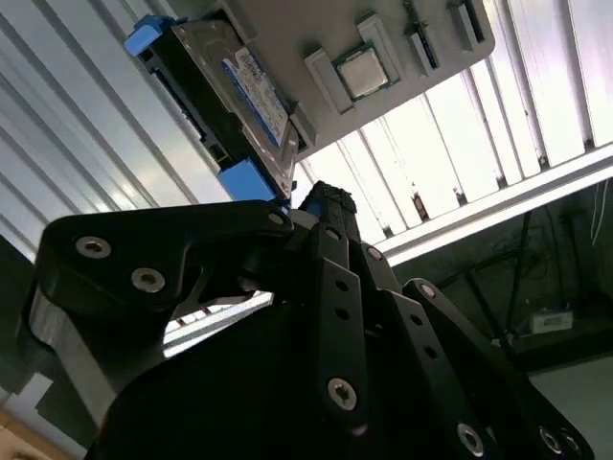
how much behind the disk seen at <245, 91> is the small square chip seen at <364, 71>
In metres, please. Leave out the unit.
0.08
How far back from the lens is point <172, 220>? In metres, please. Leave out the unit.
0.09
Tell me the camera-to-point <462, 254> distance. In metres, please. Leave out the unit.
1.38
